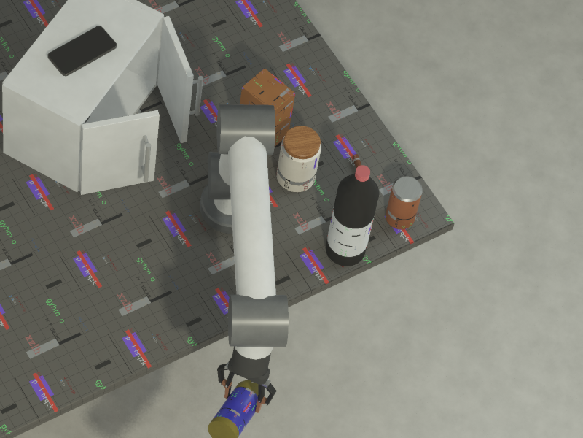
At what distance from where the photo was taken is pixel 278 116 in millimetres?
5026

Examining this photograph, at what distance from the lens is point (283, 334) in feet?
14.709

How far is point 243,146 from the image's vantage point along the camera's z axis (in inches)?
181.64

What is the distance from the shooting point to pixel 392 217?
501.9 centimetres

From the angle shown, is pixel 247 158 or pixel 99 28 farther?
pixel 99 28

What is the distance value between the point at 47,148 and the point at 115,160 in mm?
148

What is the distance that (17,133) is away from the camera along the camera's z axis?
4.960 metres

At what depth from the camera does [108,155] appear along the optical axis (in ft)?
16.108

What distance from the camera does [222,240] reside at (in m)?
4.990

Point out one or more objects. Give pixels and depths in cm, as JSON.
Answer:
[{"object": "can", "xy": [404, 202], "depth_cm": 495.2}, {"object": "jar", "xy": [299, 158], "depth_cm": 496.1}]

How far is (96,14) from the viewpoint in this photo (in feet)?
16.261

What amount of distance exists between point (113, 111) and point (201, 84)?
0.833ft

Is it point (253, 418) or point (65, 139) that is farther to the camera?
point (253, 418)

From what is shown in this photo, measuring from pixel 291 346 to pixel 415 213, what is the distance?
0.801 metres

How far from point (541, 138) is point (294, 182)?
4.109 feet

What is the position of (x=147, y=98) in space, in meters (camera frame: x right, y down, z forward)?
(-0.324, -0.270, 5.167)

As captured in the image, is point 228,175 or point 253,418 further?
point 253,418

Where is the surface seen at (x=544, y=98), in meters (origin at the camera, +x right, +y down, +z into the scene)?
(0.679, -0.321, 6.163)
